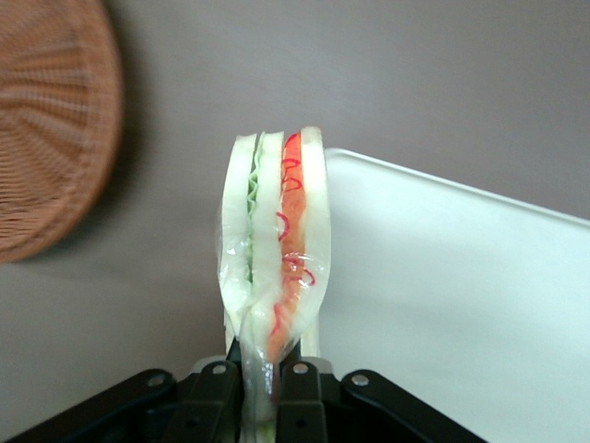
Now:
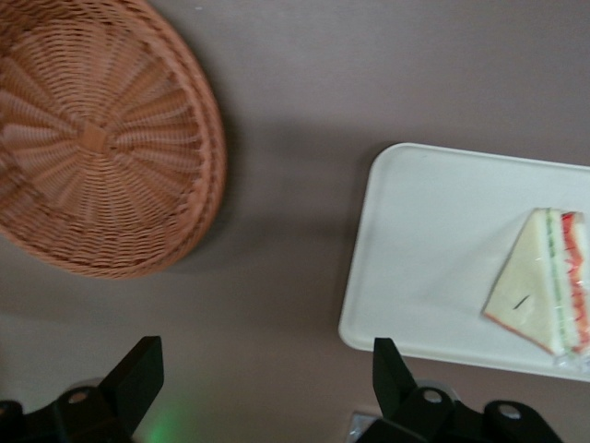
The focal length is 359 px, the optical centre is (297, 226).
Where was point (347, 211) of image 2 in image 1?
hidden
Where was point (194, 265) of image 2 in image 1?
[76, 269]
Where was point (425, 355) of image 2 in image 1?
hidden
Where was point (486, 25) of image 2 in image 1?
[439, 33]
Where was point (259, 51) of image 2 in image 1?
[189, 21]
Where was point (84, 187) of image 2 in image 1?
out of view
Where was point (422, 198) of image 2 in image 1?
[359, 221]
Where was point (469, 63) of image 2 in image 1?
[420, 71]
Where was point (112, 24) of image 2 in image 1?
out of view
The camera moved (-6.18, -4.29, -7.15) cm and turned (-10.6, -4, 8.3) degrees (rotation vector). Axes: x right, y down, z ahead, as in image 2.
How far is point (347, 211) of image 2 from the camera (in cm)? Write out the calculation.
Same point in image 1: hidden, so can't triangulate
Estimated depth ≈ 39.8 cm
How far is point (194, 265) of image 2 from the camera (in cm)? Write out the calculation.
Same point in image 1: (76, 269)
Lens distortion: small
Corrected for the turn = (76, 269) rotated by (10.6, 4, -8.3) degrees = (115, 230)
Shift in x = 115 - 194 = -79 px
Pixels from centre = 115 - 297 = -182 px
Depth = (focal length × move right - pixels from centre × move ahead) / shift = (359 × (-6.18) - (-182) × (-7.15)) / (-79) = (-2218.62 - 1301.3) / (-79) = -3519.92 / (-79) = 44.6 cm
